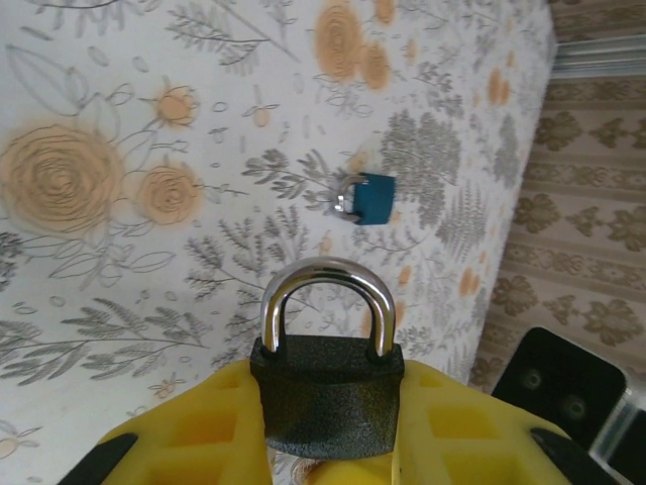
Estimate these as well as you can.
range to the small blue padlock at pixel <368, 197>: 0.278 meters.
the black padlock at pixel <325, 389> depth value: 0.080 meters.
dist the black padlock at pixel <325, 389> to the small blue padlock at pixel <368, 197>: 0.210 meters.
the point at <464, 186> vs the point at <378, 241> farther: The point at <464, 186>.
the point at <118, 32> observed depth: 0.148 meters.
